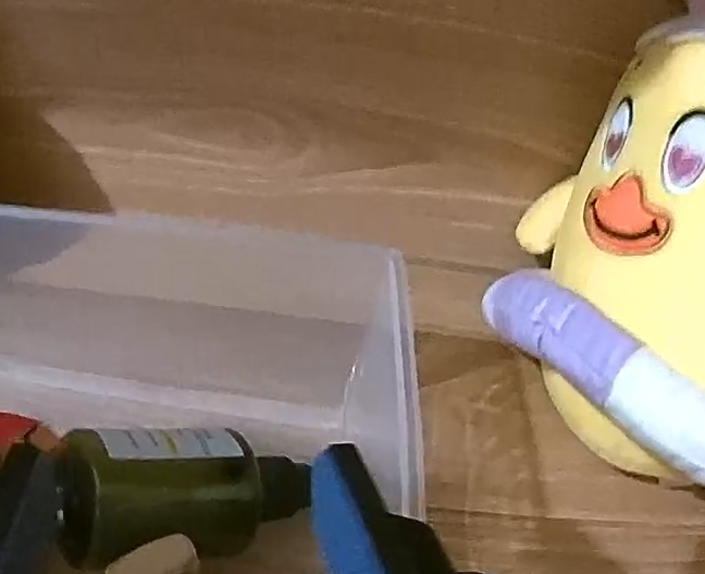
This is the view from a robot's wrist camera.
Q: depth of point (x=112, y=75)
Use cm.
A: 31.0 cm.
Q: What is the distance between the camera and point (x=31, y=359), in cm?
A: 25.9 cm.
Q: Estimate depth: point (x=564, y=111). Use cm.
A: 31.7 cm.
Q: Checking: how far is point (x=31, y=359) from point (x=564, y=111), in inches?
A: 10.9 in.
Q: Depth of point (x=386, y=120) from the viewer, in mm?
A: 324 mm.
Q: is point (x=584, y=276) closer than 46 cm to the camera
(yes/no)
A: Yes.
